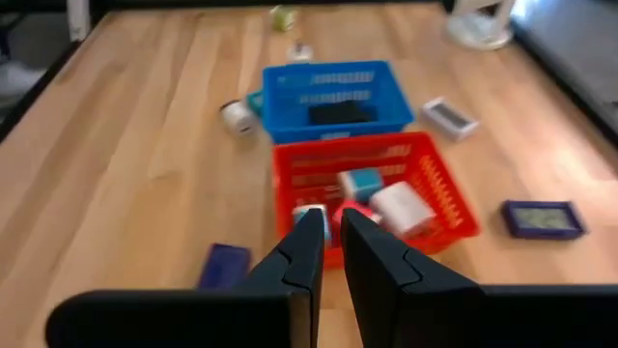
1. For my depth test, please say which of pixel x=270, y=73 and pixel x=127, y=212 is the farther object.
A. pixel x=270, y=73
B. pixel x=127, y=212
A. pixel x=270, y=73
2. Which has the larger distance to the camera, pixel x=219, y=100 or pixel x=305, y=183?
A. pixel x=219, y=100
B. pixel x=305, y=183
A. pixel x=219, y=100
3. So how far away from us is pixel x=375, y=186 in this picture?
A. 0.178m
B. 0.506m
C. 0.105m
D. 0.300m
D. 0.300m
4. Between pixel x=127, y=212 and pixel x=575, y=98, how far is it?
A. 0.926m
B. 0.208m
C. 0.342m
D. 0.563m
D. 0.563m
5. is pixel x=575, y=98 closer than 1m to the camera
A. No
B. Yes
B. Yes
